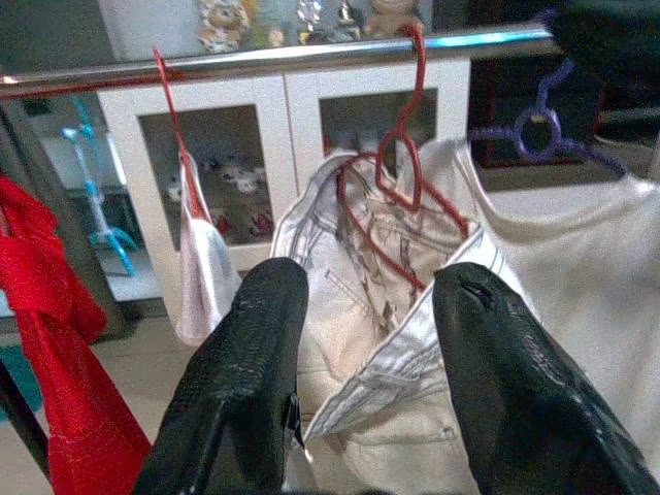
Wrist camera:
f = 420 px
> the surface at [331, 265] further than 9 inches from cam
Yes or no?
yes
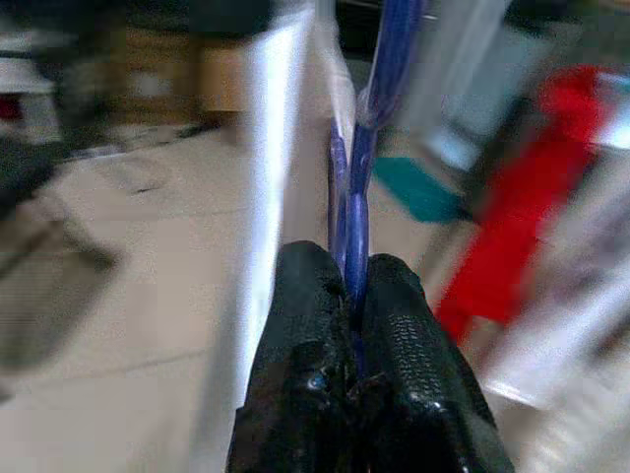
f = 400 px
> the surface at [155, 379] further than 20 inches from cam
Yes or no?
yes
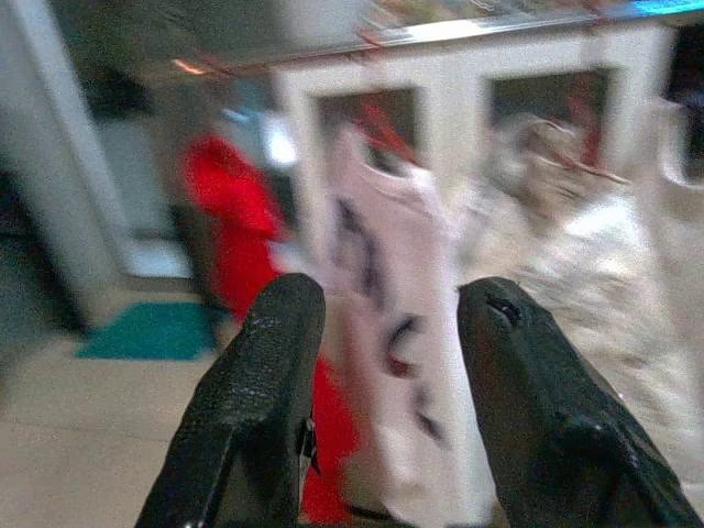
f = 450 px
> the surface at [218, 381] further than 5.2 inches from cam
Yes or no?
no
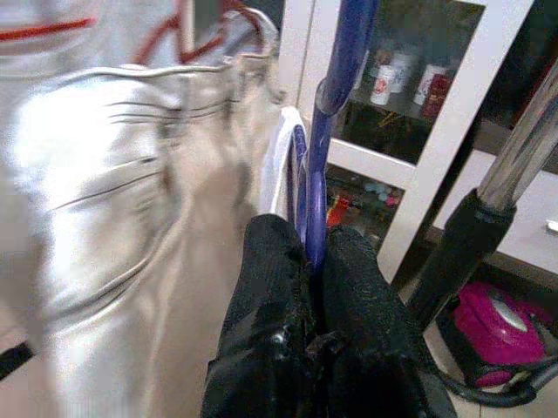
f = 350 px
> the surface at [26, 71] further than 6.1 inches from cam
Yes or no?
yes
